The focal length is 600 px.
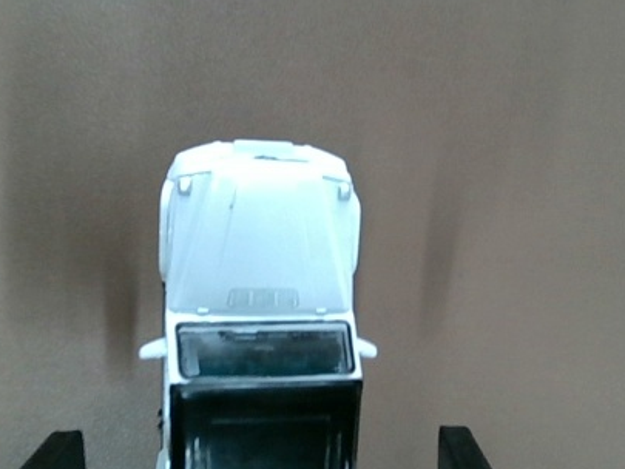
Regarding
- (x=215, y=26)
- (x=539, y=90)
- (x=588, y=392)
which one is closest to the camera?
(x=215, y=26)

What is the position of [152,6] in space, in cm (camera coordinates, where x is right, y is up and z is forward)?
(-4.3, 6.0, 15.6)

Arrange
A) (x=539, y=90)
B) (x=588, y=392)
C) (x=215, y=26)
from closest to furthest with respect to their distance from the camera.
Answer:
1. (x=215, y=26)
2. (x=539, y=90)
3. (x=588, y=392)

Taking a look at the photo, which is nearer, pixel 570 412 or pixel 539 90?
pixel 539 90

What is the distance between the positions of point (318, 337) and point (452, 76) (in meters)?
0.09

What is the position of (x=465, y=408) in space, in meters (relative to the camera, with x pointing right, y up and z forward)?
(0.050, -0.056, 0.197)

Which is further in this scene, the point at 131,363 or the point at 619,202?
the point at 619,202

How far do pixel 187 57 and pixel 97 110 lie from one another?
28 mm

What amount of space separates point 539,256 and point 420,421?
0.214 feet

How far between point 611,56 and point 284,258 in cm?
12.6

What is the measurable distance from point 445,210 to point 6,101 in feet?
0.42

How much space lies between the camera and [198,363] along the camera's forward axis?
126mm

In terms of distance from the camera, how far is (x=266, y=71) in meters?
0.17

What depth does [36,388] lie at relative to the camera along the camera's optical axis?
16.9cm

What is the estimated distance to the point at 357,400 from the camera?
0.13 metres

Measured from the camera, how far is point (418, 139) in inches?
6.96

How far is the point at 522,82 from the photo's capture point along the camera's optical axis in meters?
0.18

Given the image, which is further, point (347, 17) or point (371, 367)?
point (371, 367)

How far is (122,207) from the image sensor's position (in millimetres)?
164

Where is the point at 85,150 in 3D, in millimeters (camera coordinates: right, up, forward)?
(-61, 23, 159)

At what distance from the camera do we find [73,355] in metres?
0.17

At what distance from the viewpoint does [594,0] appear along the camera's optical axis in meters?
0.18

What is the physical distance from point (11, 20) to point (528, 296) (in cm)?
17.1
